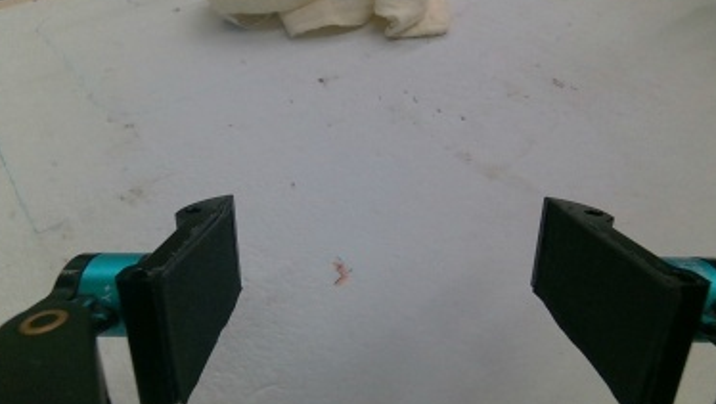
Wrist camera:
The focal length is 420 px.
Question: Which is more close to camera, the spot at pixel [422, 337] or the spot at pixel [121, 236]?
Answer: The spot at pixel [422, 337] is nearer.

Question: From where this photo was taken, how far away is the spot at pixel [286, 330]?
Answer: Roughly 14.8 centimetres.

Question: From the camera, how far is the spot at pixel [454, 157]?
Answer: Depth: 21.5 centimetres.

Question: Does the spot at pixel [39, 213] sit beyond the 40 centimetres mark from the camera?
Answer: No.

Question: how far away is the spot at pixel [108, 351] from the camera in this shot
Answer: Looks like 13.3 centimetres.

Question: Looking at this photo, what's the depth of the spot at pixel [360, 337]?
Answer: It's 14.8 centimetres away.

